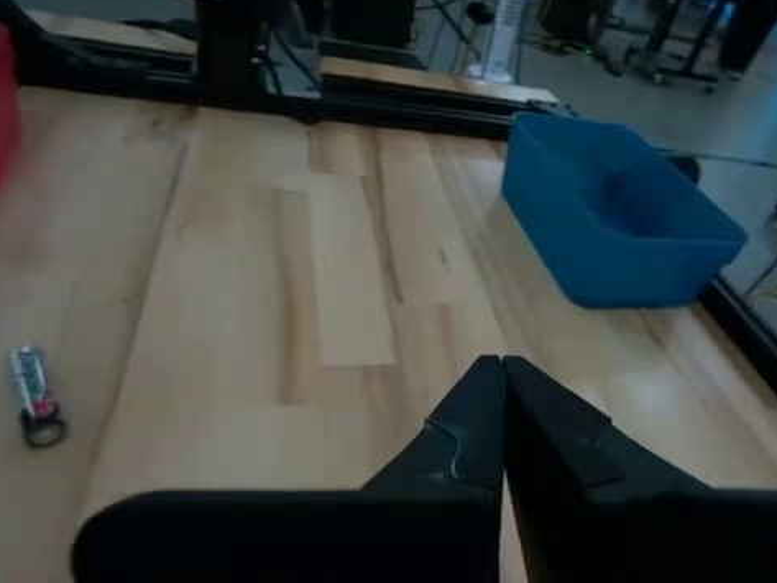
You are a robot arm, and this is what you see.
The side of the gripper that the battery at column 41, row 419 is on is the left.
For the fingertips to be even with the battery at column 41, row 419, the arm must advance 9 cm.
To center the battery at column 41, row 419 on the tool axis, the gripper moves 17 cm left and 7 cm down.
